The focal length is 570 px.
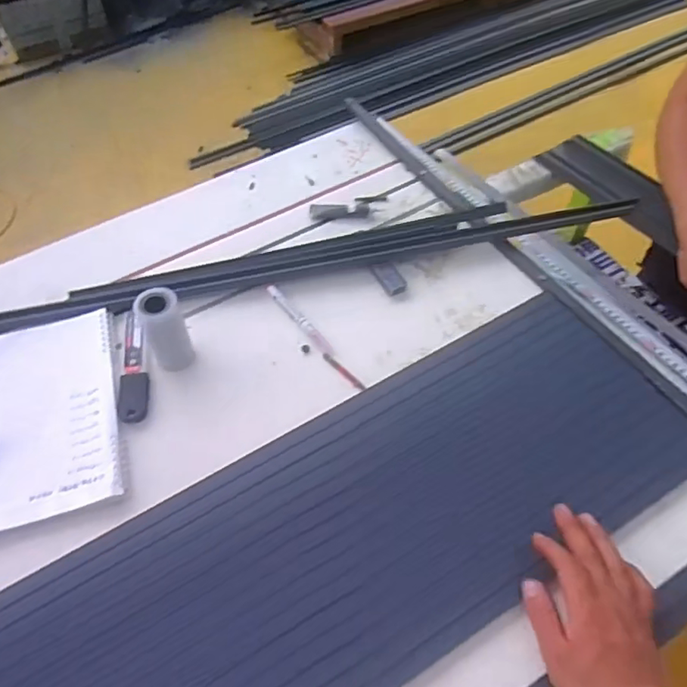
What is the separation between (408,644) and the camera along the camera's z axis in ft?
1.791

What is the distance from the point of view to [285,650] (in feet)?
1.754

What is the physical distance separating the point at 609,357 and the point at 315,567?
419 millimetres

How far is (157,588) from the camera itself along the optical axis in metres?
0.551

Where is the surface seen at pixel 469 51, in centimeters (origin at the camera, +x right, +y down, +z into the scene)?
(54.6, -128.0, 250.3)

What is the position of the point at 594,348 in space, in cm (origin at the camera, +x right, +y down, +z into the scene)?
(29.7, 0.4, 71.4)

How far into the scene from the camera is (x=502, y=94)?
6.889ft

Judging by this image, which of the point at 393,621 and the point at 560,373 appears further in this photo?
the point at 560,373

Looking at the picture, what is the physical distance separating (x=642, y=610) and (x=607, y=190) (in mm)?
637

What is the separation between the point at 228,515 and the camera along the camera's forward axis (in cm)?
59.5

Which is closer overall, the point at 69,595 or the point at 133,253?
the point at 69,595

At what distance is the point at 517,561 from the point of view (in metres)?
0.577

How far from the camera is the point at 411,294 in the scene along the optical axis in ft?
2.520

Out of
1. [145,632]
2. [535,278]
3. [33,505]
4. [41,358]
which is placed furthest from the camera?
[535,278]

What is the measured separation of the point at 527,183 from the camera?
0.950m

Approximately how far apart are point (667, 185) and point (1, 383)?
3.070 ft

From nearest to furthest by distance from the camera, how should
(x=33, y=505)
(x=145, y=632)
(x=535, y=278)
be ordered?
(x=145, y=632) < (x=33, y=505) < (x=535, y=278)

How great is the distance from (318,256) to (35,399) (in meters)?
0.407

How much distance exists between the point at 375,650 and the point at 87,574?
28.5 centimetres

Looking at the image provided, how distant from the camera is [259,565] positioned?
1.868 feet

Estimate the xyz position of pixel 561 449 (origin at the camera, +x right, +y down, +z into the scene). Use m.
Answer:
(0.235, 0.114, 0.652)

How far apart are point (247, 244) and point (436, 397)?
1.206ft

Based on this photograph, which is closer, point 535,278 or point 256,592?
point 256,592
